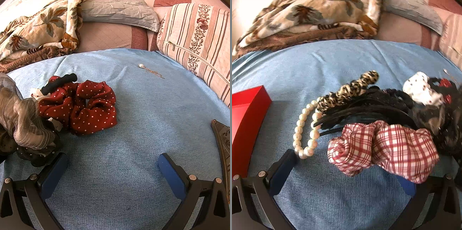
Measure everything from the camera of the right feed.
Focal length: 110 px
How far apart, point to point, are the leopard clip at <348, 91> and the red plaid scrunchie at <384, 150> (inches)?
=> Close to 1.8 inches.
Is the leopard clip at <348, 91> at a shallower depth than the spot at <318, 113>?
=> yes
How far back from the lens is the spot at <326, 34> (inches)?
=> The spot at <326, 34> sits about 13.3 inches away.
Quick one: the red plaid scrunchie at <384, 150> nearer the lens than the spot at <368, 66>?
=> yes
How far is it from the spot at <326, 34> over to the spot at <371, 80> (inches)?
=> I'd say 16.0 inches.
Please tell me the depth of the spot at <265, 126> as seen from the camera. Answer in inches.
=> It's roughly 4.9 inches from the lens.
Camera-to-spot at <305, 163> range (inches)?
=> 3.9 inches, roughly.
